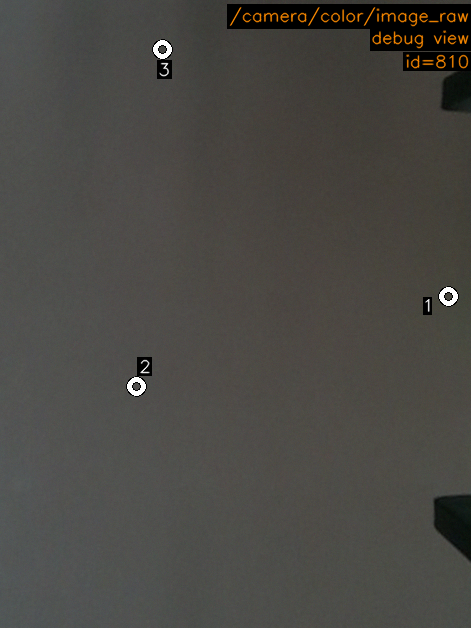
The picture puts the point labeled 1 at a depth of 65.6cm.
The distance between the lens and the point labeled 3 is 53.6cm.
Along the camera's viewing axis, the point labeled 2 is 54.6cm out.
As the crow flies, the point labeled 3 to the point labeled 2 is 28.5cm.
